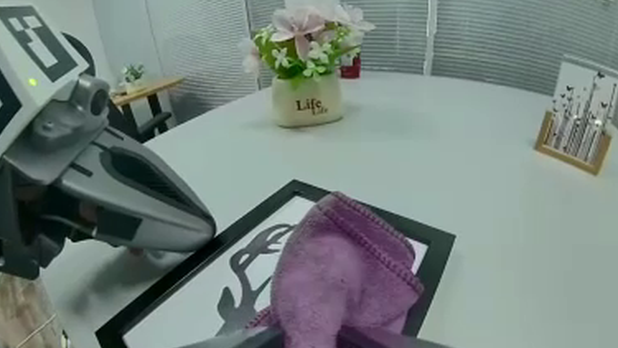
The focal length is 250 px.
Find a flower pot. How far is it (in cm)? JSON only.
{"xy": [305, 101], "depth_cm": 37.4}
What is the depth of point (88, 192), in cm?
11.3
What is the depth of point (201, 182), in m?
0.28
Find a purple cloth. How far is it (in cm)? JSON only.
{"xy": [343, 271], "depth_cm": 11.9}
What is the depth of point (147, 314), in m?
0.14
